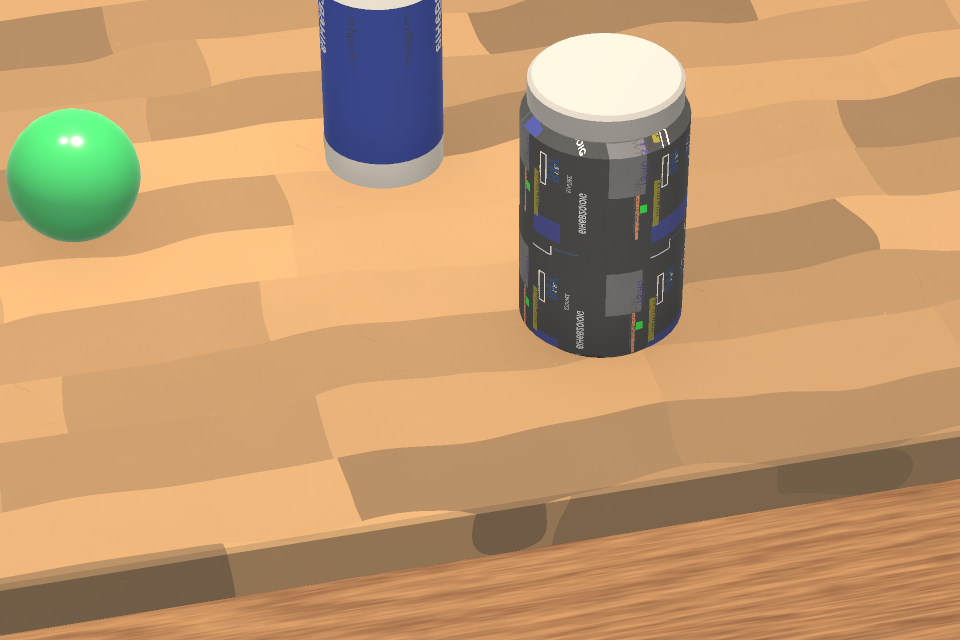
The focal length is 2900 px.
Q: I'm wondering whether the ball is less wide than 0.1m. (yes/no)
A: Yes
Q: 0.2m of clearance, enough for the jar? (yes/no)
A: Yes
